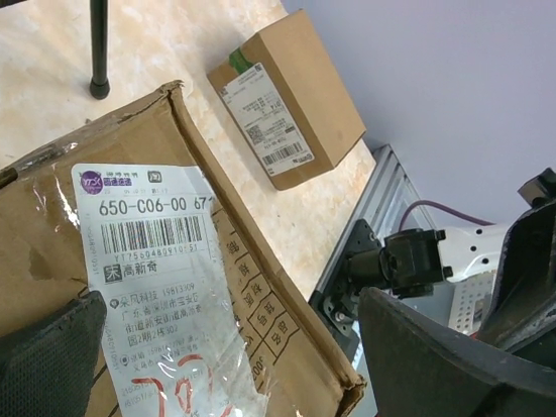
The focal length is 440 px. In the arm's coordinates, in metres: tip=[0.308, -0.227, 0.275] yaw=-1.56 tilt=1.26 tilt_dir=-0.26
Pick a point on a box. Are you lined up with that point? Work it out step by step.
Box: pixel (276, 83)
Where the gripper would land if lowered straight down: (183, 309)
Error right in the picture ≈ 0.213 m
Error up in the picture ≈ 0.295 m
Picture right, in the arm's axes = (cos(yaw), sin(yaw)) = (cos(-1.56), sin(-1.56)) = (0.011, -1.000)
Picture up, in the arm's axes = (-sin(yaw), cos(yaw)) = (1.000, 0.011)
Move = error right * picture right + error up * picture up = 0.213 * (0.011, -1.000) + 0.295 * (1.000, 0.011) = (0.297, -0.210) m
Goal = tip + move = (0.308, -0.227) + (0.297, -0.210) = (0.605, -0.437) m
Length of the move = sqrt(0.297^2 + (-0.210)^2) = 0.364 m
Lined up (within 0.02 m)? 0.364 >= 0.02, so no
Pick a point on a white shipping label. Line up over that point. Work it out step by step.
White shipping label: pixel (250, 93)
Where the gripper would land if lowered straight down: (183, 309)
Error right in the picture ≈ 0.207 m
Error up in the picture ≈ 0.300 m
Picture right, in the arm's axes = (cos(yaw), sin(yaw)) = (cos(-1.56), sin(-1.56)) = (0.011, -1.000)
Picture up, in the arm's axes = (-sin(yaw), cos(yaw)) = (1.000, 0.011)
Move = error right * picture right + error up * picture up = 0.207 * (0.011, -1.000) + 0.300 * (1.000, 0.011) = (0.302, -0.204) m
Goal = tip + move = (0.308, -0.227) + (0.302, -0.204) = (0.610, -0.431) m
Length of the move = sqrt(0.302^2 + (-0.204)^2) = 0.364 m
Lined up before moving (within 0.02 m)? 0.364 >= 0.02, so no
